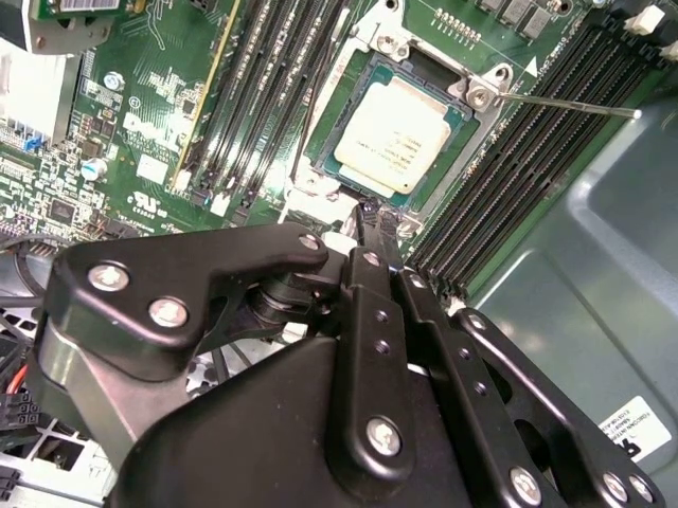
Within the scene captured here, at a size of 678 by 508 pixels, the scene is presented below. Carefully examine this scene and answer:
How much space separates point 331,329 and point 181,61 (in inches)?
5.54

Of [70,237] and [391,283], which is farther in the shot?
[70,237]

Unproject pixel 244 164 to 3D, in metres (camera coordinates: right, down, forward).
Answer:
(-0.044, -0.041, 0.199)

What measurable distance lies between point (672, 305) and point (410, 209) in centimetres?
11.2

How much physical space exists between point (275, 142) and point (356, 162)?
3.9 cm

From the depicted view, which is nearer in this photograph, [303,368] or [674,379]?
[303,368]

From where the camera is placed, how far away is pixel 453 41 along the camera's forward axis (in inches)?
6.86

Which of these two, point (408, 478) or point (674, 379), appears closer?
point (408, 478)

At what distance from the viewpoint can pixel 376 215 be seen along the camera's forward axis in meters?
0.17

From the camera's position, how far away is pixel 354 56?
0.18 metres

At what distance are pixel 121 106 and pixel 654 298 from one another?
23.0 cm

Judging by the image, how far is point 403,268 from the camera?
0.14 metres

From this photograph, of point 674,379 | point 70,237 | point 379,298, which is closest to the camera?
point 379,298

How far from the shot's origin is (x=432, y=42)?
0.572 feet

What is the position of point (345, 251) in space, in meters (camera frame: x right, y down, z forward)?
(0.003, 0.000, 0.137)

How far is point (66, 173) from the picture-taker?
0.676ft

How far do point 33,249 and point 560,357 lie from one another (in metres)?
0.27

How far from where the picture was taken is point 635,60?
174mm

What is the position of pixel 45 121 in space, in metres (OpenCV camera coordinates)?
(-0.130, -0.058, 0.185)

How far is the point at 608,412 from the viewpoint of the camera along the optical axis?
14.4cm

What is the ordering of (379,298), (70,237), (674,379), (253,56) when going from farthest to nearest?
(70,237) > (253,56) > (674,379) > (379,298)

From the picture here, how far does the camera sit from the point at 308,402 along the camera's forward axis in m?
0.07

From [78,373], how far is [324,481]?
0.142 ft
